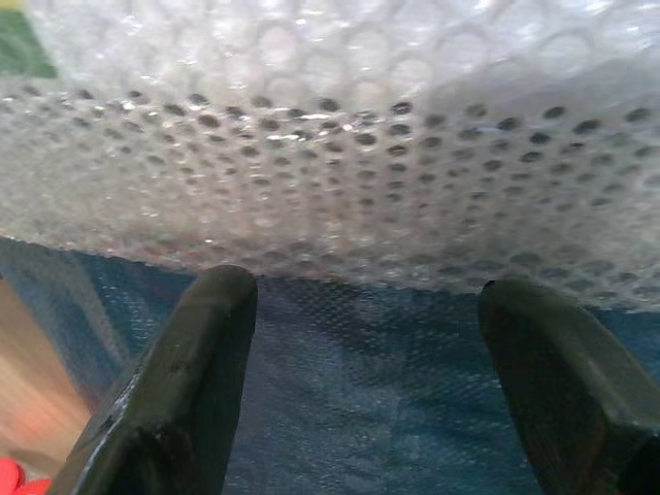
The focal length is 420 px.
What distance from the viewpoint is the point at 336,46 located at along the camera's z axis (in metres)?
0.075

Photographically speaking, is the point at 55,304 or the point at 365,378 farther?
the point at 55,304

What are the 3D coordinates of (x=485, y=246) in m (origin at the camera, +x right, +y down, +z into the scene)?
(0.040, 0.001, 0.111)

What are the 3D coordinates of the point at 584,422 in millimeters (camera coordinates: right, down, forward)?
(37, 26, 61)

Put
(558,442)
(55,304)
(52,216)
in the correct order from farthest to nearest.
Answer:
(55,304) > (52,216) > (558,442)

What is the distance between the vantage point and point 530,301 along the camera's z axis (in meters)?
0.086

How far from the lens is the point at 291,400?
0.189 metres

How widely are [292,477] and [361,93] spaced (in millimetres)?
222

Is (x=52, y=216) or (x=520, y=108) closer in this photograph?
(x=520, y=108)

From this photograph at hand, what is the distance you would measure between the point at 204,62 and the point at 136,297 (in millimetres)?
119

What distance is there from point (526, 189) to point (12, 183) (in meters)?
0.145

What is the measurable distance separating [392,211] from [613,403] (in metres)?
0.064

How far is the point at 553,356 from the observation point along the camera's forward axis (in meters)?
0.069

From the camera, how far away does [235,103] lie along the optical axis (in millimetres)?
89

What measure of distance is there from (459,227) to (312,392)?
4.29 inches

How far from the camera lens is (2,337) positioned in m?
0.414

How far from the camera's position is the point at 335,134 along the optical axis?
0.091m

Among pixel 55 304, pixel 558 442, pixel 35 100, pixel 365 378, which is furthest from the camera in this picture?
pixel 55 304

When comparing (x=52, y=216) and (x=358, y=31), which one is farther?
(x=52, y=216)

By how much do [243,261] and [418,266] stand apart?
54mm

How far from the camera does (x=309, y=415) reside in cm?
19.4

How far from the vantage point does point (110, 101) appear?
0.312 ft

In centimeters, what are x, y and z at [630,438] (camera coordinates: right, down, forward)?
(3.9, 2.6, 5.5)
